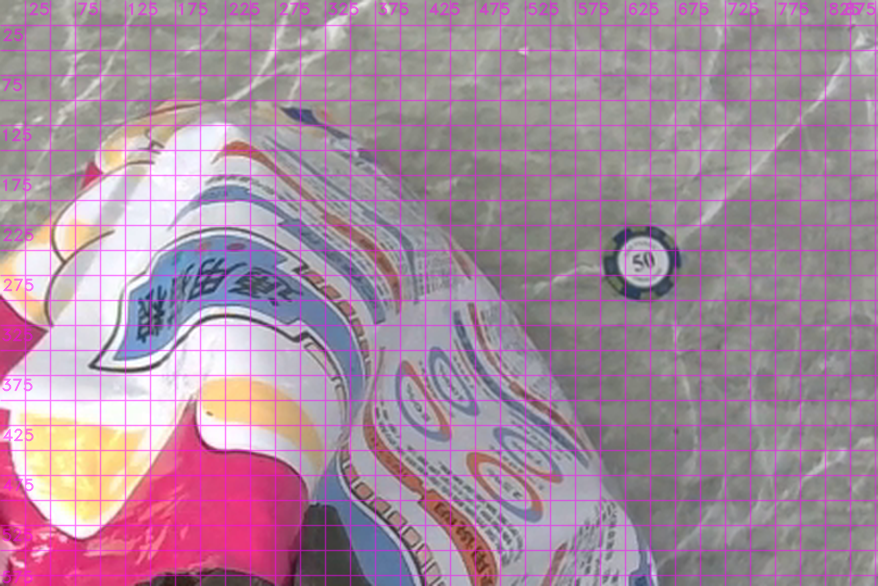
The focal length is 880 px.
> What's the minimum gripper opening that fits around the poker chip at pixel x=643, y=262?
40 millimeters.
